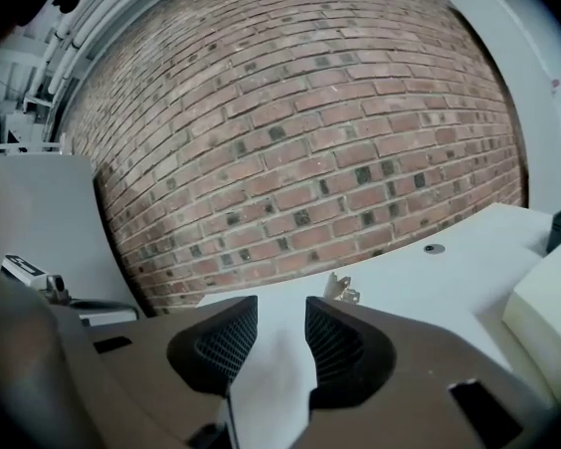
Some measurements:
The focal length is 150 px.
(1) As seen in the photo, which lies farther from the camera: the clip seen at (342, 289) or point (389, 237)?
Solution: point (389, 237)
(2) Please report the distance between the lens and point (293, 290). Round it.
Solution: 0.39 metres
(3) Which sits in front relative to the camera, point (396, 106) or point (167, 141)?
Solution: point (396, 106)
